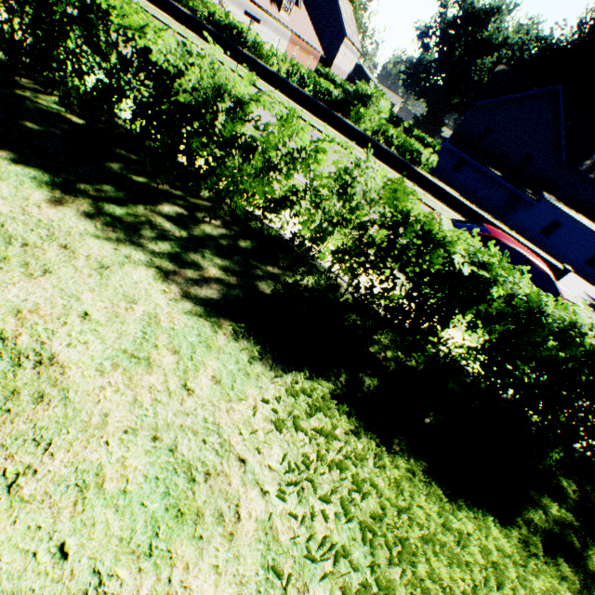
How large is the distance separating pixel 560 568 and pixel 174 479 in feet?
12.6

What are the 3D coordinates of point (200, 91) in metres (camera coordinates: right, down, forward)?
(-1.18, -2.51, 3.62)

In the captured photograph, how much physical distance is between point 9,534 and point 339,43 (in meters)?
58.6

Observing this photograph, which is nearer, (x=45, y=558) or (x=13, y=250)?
(x=45, y=558)

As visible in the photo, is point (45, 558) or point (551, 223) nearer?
point (45, 558)

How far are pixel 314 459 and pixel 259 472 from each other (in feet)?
1.75

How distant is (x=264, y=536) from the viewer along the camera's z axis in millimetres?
2045

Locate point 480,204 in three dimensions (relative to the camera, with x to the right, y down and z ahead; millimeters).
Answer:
(19823, -10138, 32281)

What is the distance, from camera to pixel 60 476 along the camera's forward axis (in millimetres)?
1778

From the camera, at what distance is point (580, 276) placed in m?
27.9

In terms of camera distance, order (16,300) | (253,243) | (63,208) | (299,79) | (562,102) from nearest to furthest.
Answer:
(16,300) → (63,208) → (253,243) → (299,79) → (562,102)

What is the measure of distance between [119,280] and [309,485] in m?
2.58

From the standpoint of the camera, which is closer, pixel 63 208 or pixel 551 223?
pixel 63 208

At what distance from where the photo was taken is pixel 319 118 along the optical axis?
712 inches

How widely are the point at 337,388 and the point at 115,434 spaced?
2075 millimetres

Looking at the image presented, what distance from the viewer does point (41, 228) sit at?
2.97m

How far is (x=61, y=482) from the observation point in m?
1.76

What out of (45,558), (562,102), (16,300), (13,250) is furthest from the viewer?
(562,102)

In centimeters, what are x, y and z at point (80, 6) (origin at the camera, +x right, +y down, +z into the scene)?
(-272, -364, 373)

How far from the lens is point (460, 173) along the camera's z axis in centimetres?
3319

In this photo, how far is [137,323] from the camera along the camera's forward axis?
8.94ft

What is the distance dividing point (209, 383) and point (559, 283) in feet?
74.1

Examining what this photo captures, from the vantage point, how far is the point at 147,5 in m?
17.4
